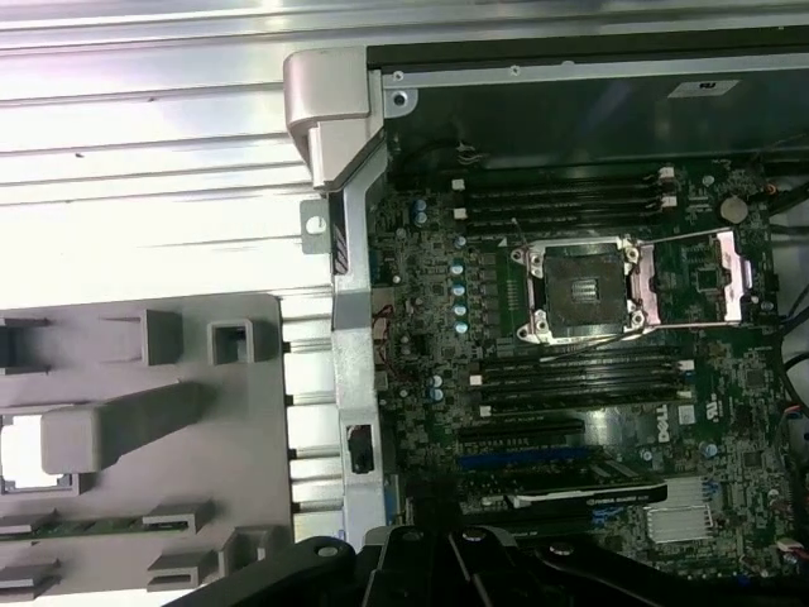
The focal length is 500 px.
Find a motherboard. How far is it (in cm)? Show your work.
Pixel: (577, 347)
Edge pixels: (572, 167), (588, 534)
Size in the image = √((588 − 572)² + (534 − 167)²) = 367 px
Actual size ≈ 26.3 cm
Depth = focal length × actual size ÷ size in the image = 500 × 26.3 ÷ 367 = 35.8 cm
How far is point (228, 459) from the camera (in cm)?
36.4
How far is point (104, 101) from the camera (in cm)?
37.6
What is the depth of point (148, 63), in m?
0.378
